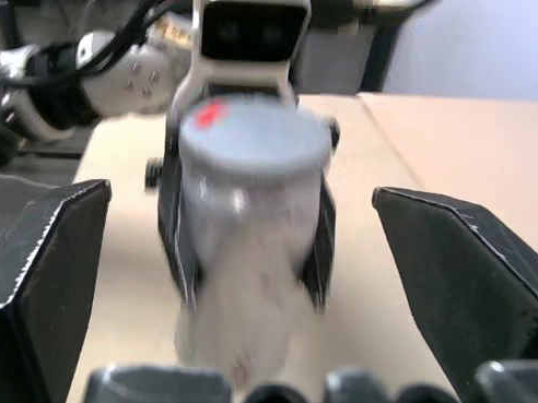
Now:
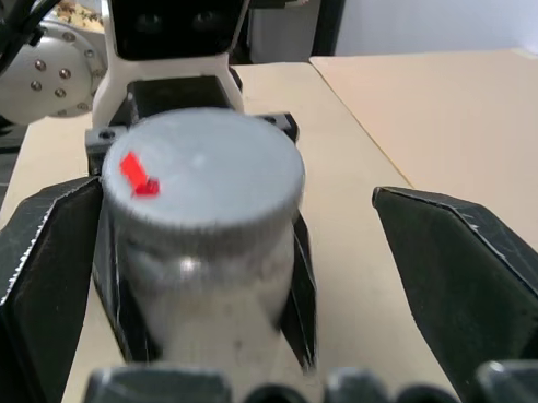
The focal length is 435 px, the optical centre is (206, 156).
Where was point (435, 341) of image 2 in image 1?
on the gripper
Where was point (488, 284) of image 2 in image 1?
on the gripper
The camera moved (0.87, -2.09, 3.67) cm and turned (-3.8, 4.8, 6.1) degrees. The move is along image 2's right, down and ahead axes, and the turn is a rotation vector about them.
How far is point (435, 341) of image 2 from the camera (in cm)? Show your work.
In image 1: it moves with the camera, so can't triangulate
Depth by eye ~ 7.9 cm
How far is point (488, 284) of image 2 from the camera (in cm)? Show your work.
In image 1: it moves with the camera, so can't triangulate
Depth by eye ~ 6.6 cm
